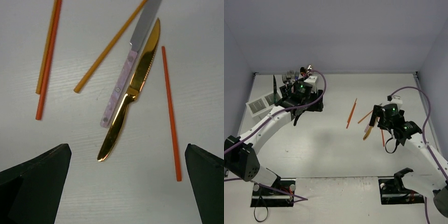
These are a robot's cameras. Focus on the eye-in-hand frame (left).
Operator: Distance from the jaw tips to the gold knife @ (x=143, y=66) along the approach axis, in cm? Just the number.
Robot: 15.5
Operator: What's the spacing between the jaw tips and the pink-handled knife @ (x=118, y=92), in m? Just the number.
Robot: 0.146
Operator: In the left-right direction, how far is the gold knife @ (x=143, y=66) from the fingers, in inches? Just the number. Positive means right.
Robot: +0.9
